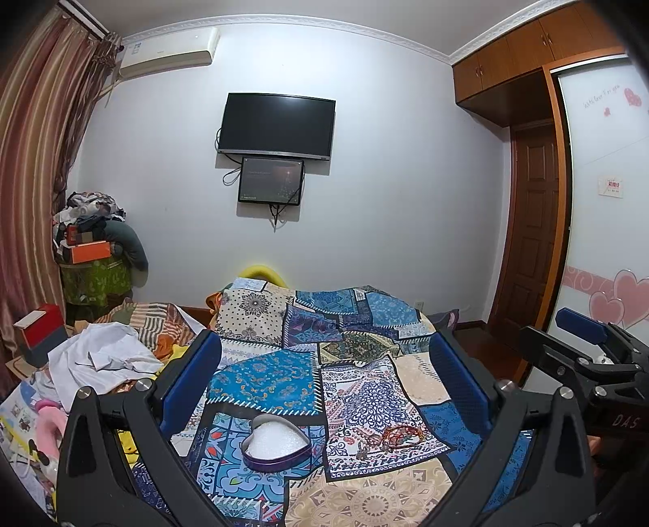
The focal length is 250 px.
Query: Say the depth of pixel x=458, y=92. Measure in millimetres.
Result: roughly 1572 mm
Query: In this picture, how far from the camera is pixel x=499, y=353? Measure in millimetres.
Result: roughly 1641 mm
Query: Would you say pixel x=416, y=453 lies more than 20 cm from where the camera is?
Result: yes
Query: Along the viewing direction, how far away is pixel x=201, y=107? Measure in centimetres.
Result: roughly 134.5 cm
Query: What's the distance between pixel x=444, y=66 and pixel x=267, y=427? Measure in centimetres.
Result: roughly 264.7 cm
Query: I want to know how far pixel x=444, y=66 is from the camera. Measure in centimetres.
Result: roughly 155.0 cm
